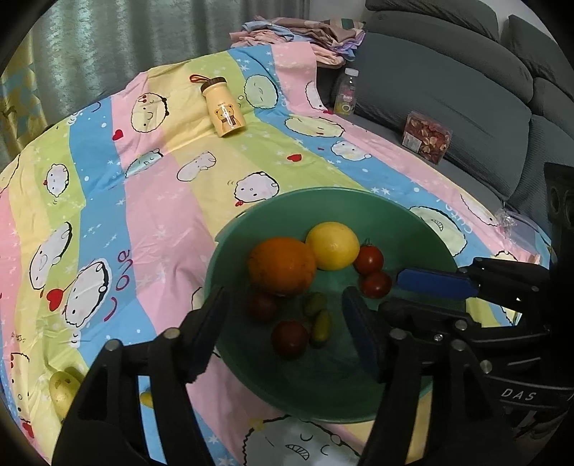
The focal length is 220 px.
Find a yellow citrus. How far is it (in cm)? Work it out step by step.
Position in the image: (331, 246)
Endpoints: (322, 222), (344, 268)
Size in pixels = √((344 − 322)² + (268 − 222)²) = 51 px
Real size ≈ 5.2 cm
Distance from the camera = focal length × real size / size in pixels = 220 × 5.2 / 51 = 22.4 cm
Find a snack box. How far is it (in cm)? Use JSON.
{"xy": [426, 138], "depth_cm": 43.2}
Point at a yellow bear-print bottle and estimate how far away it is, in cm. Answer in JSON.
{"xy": [224, 107], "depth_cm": 40.3}
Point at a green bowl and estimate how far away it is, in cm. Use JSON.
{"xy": [323, 193], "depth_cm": 21.9}
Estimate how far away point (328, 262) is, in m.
0.217
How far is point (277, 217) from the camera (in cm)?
21.2
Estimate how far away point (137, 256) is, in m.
0.234
